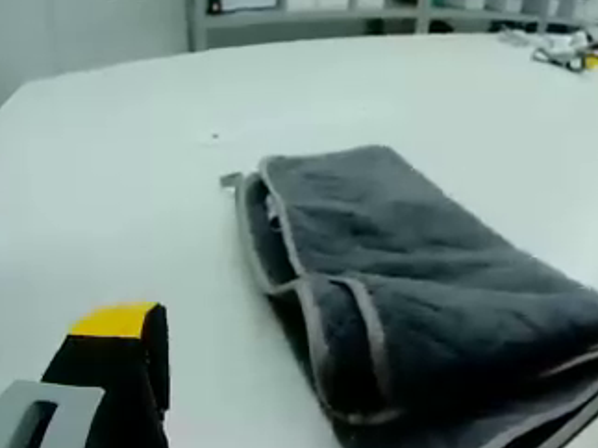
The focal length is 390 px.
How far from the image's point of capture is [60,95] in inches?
28.57

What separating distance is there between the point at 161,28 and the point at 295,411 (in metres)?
2.67

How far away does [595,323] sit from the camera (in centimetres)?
17.8

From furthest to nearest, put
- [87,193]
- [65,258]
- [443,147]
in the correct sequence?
[443,147], [87,193], [65,258]

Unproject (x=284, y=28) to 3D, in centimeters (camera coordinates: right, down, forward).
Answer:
(-15.4, -139.7, 261.5)

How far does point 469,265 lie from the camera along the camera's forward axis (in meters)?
0.26

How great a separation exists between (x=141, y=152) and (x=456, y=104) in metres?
0.51

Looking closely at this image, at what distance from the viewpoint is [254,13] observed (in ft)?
6.83

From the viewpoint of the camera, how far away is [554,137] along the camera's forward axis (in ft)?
1.61

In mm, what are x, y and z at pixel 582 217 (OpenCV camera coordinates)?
(289, 7, 332)

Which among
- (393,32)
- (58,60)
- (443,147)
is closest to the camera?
(443,147)

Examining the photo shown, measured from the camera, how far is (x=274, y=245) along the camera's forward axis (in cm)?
31.3

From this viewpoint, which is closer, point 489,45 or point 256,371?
point 256,371

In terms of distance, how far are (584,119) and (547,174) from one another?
282 mm

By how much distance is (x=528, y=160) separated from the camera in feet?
1.44

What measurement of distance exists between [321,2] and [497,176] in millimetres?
2312

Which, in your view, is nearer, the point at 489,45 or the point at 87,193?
the point at 87,193

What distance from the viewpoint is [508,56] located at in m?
0.97

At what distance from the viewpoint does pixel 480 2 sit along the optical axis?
2551mm

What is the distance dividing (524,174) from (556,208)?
0.08m

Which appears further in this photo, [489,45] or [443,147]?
[489,45]

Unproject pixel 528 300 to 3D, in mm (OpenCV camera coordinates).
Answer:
(120, 48, 186)

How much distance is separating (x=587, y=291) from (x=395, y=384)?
0.14 m
